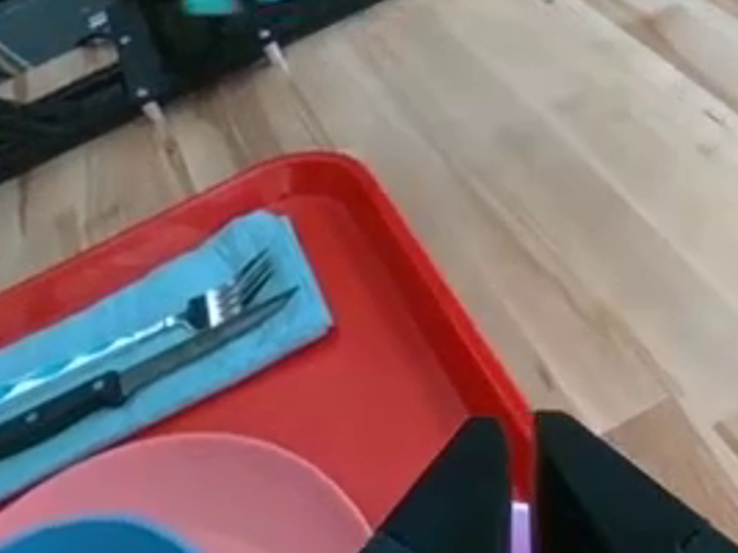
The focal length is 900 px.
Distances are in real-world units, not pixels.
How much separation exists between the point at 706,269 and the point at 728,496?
0.127m

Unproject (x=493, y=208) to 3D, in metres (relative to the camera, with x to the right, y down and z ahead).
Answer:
(0.073, -0.039, 0.523)

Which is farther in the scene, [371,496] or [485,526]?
[371,496]

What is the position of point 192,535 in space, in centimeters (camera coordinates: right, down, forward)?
(-8.2, 12.1, 42.3)

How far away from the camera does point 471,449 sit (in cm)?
9.2

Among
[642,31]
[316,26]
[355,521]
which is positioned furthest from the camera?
[316,26]

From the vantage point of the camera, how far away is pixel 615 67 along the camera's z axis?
0.580 m

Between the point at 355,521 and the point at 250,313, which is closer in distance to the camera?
the point at 355,521

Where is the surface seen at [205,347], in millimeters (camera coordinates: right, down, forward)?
(-89, 39, 504)

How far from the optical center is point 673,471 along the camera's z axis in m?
0.371

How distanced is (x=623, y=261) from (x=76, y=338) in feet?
1.055

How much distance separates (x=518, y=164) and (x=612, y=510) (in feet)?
1.580

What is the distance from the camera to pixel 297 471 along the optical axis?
16.03 inches

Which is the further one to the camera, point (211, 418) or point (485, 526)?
point (211, 418)

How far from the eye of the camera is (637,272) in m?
0.453

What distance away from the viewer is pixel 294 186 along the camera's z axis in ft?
1.911

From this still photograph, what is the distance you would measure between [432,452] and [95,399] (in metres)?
0.197

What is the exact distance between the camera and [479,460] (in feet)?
0.293

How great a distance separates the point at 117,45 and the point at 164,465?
46.3cm

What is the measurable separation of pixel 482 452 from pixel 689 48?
0.541m

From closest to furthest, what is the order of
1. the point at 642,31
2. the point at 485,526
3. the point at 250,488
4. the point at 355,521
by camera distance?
1. the point at 485,526
2. the point at 355,521
3. the point at 250,488
4. the point at 642,31

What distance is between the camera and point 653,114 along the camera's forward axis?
0.536 metres

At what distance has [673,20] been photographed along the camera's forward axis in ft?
1.955
